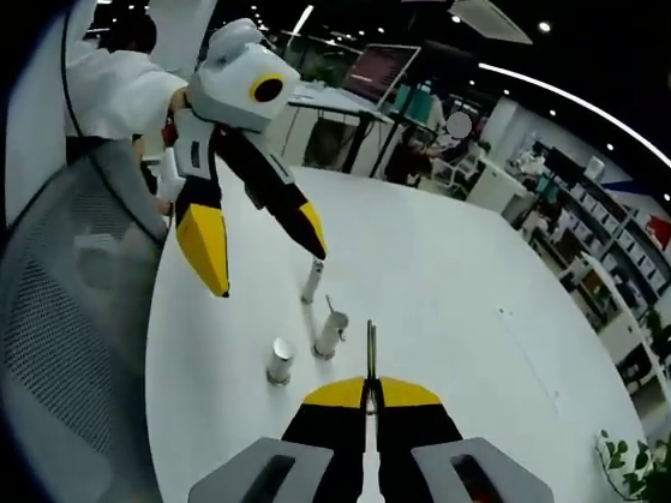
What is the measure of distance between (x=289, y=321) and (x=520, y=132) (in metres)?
6.187

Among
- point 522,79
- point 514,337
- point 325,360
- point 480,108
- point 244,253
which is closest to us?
point 325,360

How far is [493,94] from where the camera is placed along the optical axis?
418.2 centimetres

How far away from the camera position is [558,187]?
260.2cm

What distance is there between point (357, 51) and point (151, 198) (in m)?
5.183

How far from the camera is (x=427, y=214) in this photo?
65.5 cm

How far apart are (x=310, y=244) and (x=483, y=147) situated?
441.2 centimetres

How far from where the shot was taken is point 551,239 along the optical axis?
3191 mm

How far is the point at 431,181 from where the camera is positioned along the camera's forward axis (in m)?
2.410

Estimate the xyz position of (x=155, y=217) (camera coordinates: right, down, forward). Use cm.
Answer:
(-26.4, -5.3, 30.5)

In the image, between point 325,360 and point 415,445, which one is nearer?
point 415,445

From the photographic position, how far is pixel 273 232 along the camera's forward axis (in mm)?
399

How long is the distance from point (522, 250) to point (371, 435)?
88.6cm

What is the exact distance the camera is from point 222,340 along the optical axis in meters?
0.241

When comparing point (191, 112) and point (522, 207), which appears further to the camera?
point (522, 207)

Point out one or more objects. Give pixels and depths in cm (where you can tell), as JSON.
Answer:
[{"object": "fitted pin", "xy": [333, 330], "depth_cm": 23.1}, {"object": "cotter pin", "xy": [370, 354]}, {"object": "bare pin", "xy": [280, 361], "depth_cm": 19.2}]

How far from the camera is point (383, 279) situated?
39.5 centimetres

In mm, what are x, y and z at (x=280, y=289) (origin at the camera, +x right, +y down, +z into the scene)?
(-70, 48, 318)
